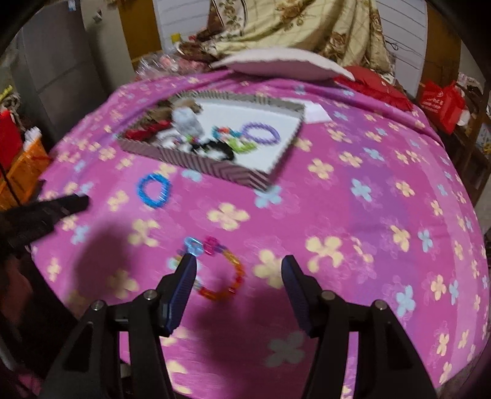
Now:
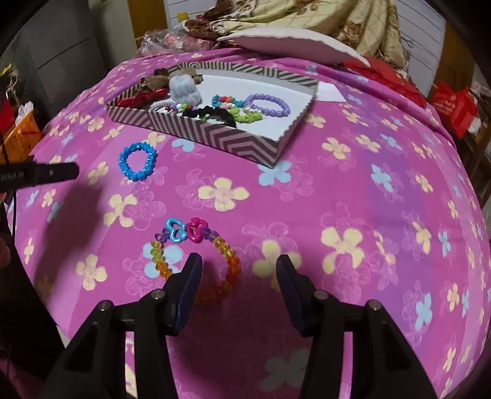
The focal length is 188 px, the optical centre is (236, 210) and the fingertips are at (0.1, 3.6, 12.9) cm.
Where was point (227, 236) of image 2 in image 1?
[233, 248]
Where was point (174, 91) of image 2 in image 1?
[178, 125]
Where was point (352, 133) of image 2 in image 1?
[336, 152]
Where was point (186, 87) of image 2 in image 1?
[189, 122]
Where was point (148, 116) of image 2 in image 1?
[159, 150]
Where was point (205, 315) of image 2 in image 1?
[219, 308]
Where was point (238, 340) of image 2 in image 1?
[246, 327]
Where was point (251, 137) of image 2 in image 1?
[248, 170]
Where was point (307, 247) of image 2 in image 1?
[295, 253]
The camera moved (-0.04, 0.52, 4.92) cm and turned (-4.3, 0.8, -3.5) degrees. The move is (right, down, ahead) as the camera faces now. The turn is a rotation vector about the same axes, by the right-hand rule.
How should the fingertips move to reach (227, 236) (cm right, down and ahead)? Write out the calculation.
In image 1: (233, 248)
Lens distortion: small
With the camera's turn undone = (233, 248) rotated by (4.3, -0.8, 3.5) degrees = (229, 233)
Disparity in y = 233 - 236 = -3 px, too small to triangulate
Depth by eye ~ 15.3 cm
Right of the camera = (x - centre x) * depth / focal length = (227 - 236) * 15.3 / 188 = -0.7 cm
Down from the camera = (y - centre y) * depth / focal length = (236 - 210) * 15.3 / 188 = 2.1 cm
From the fingertips = (right, down, depth) - fingertips = (-0.7, 2.1, 15.3) - (0.1, 3.6, 12.9) = (-0.8, -1.5, 2.4) cm
Between the fingers? no
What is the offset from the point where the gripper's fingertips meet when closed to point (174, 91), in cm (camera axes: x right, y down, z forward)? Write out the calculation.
In image 1: (178, 125)
Lens distortion: too large to triangulate
Depth by eye ~ 23.4 cm
Right of the camera ~ -9.5 cm
Down from the camera ~ -18.1 cm
From the fingertips = (right, down, depth) - fingertips = (-9.5, -18.1, 23.4) - (0.1, 3.6, 12.9) = (-9.6, -21.7, 10.5) cm
Between the fingers? no
